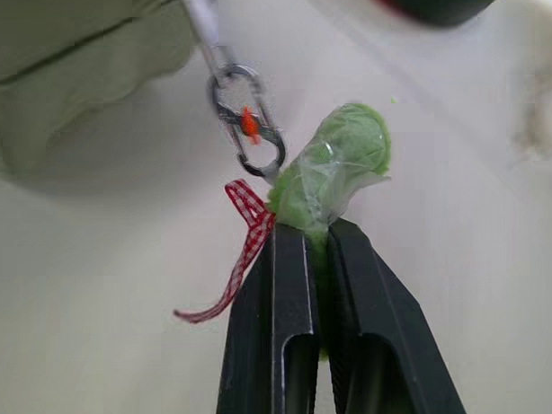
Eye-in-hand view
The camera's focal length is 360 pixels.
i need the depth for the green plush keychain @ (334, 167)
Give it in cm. 9.4 centimeters
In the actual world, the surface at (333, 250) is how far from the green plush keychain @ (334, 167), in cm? 2.7 centimeters
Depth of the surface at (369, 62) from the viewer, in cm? 27.0 centimeters
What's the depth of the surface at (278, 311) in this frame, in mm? 61 millimeters
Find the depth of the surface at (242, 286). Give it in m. 0.068 meters
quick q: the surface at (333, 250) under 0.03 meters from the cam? no
